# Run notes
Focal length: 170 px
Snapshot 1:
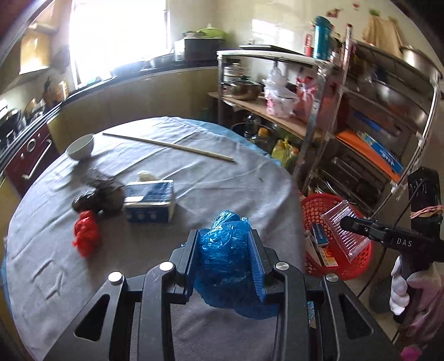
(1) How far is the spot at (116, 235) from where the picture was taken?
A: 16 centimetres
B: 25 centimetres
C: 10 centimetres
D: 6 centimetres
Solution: B
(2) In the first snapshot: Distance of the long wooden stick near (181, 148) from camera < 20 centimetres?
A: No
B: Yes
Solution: A
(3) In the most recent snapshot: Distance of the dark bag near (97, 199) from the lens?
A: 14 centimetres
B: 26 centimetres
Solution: B
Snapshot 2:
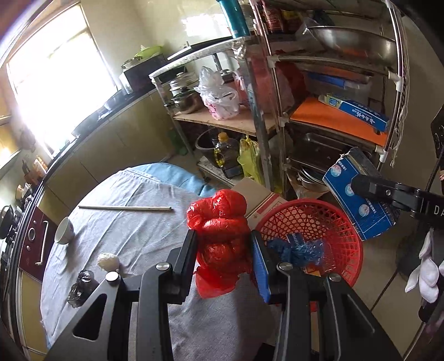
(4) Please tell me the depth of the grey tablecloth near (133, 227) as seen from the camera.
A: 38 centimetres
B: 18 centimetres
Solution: A
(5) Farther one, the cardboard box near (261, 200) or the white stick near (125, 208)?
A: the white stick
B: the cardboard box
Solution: B
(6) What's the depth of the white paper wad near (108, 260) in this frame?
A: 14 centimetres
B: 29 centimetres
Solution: B
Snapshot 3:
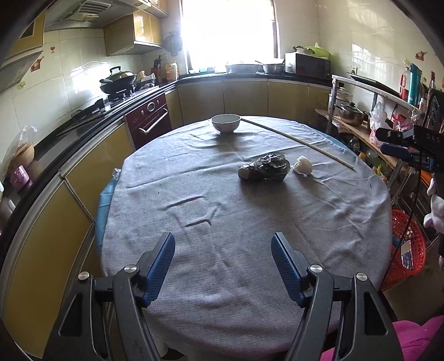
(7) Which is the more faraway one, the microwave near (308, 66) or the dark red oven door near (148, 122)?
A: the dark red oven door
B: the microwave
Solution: B
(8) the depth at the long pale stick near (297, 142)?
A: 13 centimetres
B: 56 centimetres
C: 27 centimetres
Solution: B
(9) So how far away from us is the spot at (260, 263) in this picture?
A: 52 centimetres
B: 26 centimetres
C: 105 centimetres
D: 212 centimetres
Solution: B
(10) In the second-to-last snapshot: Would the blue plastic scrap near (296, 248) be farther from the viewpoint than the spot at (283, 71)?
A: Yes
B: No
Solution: B
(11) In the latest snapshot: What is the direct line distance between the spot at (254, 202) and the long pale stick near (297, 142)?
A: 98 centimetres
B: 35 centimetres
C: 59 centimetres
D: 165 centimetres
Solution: B
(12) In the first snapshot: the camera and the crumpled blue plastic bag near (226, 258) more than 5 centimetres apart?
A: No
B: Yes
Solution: B
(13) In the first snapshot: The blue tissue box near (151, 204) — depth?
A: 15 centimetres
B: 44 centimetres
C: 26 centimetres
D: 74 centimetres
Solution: C
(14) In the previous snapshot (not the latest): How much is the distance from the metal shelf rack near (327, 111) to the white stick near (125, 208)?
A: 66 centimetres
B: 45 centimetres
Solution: A
